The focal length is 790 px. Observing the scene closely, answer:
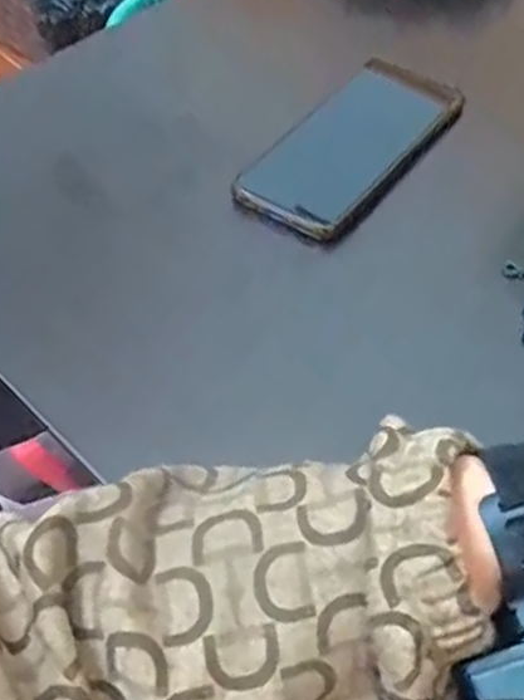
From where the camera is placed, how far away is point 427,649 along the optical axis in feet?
0.84

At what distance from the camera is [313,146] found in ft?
1.69

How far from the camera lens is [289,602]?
0.862ft

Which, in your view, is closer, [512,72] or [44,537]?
[44,537]

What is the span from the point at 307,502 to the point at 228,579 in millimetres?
38

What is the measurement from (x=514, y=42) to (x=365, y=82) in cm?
14.3

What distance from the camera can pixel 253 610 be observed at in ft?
0.87

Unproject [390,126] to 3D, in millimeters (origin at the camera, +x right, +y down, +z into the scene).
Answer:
(89, -154, 543)

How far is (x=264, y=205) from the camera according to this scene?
18.46 inches

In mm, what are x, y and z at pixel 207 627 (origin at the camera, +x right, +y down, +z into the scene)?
(-18, 91, 262)

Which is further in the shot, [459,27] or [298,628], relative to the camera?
[459,27]

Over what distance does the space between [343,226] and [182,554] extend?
9.58 inches

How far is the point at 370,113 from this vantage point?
0.53 m

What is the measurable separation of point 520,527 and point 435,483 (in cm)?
3.3

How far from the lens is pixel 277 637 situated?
0.26m

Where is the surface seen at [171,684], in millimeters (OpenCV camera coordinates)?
(-29, 107, 257)

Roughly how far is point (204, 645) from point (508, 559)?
104mm

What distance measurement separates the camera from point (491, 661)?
0.902 feet

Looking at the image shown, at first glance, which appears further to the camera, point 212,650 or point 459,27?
point 459,27

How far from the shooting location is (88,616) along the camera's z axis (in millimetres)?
264

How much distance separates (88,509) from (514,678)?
0.524 feet
